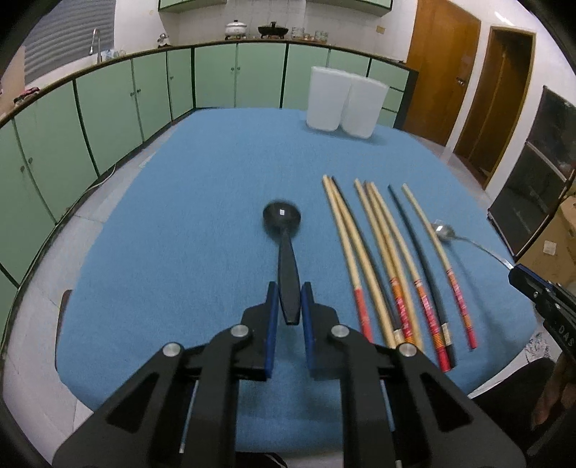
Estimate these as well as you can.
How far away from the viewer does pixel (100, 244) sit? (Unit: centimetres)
17.1

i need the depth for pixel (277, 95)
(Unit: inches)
70.9

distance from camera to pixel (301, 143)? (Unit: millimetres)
346

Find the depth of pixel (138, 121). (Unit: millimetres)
1191

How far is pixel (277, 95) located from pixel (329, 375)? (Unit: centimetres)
223.0

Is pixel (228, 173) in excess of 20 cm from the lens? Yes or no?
yes

